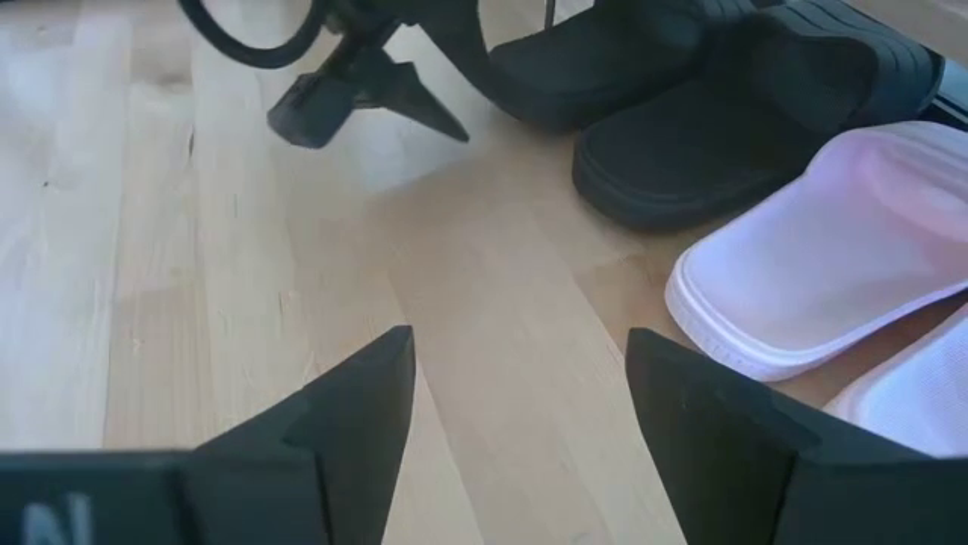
<question>In this picture, how far from the camera is the pink slide located at <844, 252>? [cm]</question>
<answer>~25.4 centimetres</answer>
<question>How should the jaws travel relative to themselves to get to the black slide located at <814, 74>? [cm]</question>
<answer>Right: 19.5 centimetres / up: 6.4 centimetres / forward: 22.6 centimetres</answer>
<question>Relative to my gripper, is the pink slide located at <844, 252> on the left or the right?</question>
<answer>Right</answer>
